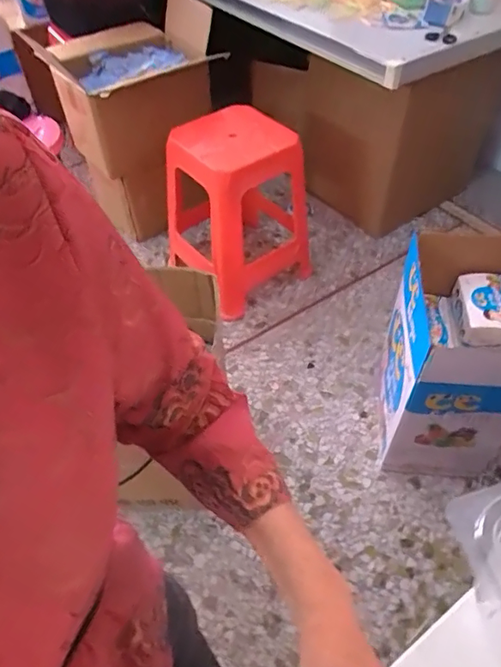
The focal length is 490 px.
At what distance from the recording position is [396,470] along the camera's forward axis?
1.162 m

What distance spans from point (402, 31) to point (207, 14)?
58.6 centimetres

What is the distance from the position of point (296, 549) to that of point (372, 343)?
112.8 centimetres

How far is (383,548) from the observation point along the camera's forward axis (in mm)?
1075

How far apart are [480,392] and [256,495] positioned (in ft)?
2.113

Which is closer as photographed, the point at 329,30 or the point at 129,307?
the point at 129,307

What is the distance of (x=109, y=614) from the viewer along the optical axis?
39.4 cm

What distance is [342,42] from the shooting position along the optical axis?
1181 mm

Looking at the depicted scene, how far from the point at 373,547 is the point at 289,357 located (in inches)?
21.61

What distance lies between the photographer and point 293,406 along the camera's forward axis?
1.303 m

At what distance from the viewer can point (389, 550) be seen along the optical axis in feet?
3.511

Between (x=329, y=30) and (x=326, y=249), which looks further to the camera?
(x=326, y=249)

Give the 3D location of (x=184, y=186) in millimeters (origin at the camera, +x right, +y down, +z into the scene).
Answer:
(-195, -431, 1439)

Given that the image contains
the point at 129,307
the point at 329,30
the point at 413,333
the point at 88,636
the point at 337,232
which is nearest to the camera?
the point at 129,307

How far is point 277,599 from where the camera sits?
3.292ft

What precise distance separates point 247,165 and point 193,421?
0.906 metres

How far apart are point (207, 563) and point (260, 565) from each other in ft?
0.376

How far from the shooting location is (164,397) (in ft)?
1.159

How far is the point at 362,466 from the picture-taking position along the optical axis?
46.70 inches

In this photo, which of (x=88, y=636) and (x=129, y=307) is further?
(x=88, y=636)

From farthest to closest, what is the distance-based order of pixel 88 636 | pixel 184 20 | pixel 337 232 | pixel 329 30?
pixel 337 232, pixel 184 20, pixel 329 30, pixel 88 636

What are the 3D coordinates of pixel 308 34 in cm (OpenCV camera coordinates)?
(14.3, -74.1, 121.6)

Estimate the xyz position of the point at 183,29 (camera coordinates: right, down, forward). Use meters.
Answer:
(-0.204, -0.923, 1.490)
